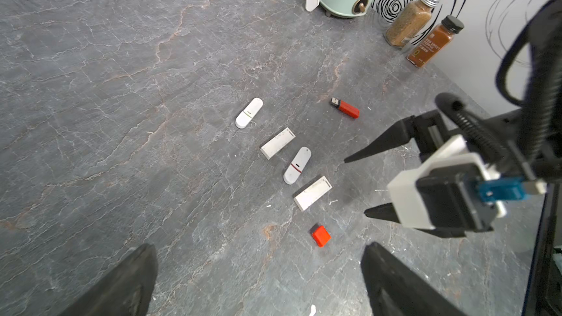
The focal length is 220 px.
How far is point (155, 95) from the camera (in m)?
0.29
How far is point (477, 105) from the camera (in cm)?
54.1
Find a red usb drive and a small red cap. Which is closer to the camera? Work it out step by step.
Red usb drive: pixel (346, 108), depth ≈ 38.0 cm
Small red cap: pixel (320, 235), depth ≈ 25.8 cm
Compare the depths: 25.8 < 38.0
Closer to the camera: small red cap
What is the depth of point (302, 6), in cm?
53.6
